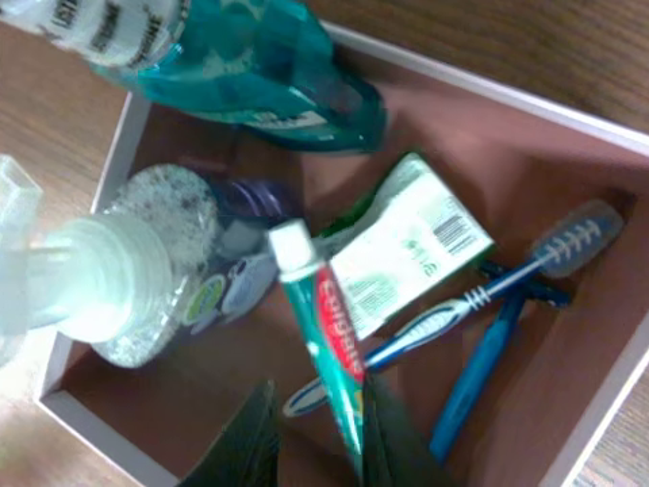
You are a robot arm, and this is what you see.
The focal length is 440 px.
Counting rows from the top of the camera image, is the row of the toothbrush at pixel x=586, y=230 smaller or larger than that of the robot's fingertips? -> The row number is smaller for the toothbrush at pixel x=586, y=230.
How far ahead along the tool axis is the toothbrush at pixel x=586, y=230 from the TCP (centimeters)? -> About 10 centimeters, forward only.
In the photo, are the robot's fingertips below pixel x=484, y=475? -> No.
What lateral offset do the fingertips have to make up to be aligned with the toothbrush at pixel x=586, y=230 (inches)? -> About 5 inches to the right, I think.
